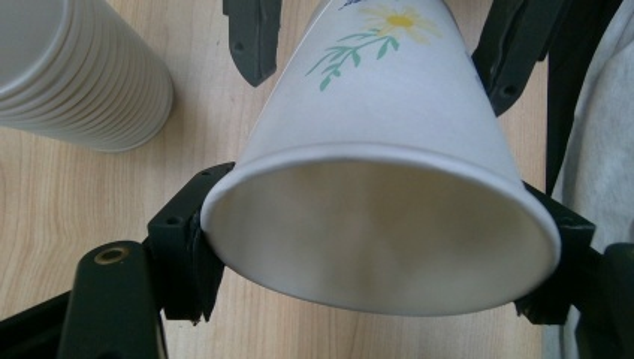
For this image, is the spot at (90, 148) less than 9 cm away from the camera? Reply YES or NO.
NO
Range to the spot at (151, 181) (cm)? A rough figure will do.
Along the camera's viewing axis, the spot at (151, 181) is 20 cm out.
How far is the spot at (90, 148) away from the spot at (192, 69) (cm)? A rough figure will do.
Taking depth into account, the spot at (90, 148) and the spot at (192, 69) are 8 cm apart.
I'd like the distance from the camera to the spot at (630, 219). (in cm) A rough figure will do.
The distance between the lens and the spot at (630, 219) is 18 cm.
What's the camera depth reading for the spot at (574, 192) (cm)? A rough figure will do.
The spot at (574, 192) is at a depth of 20 cm.
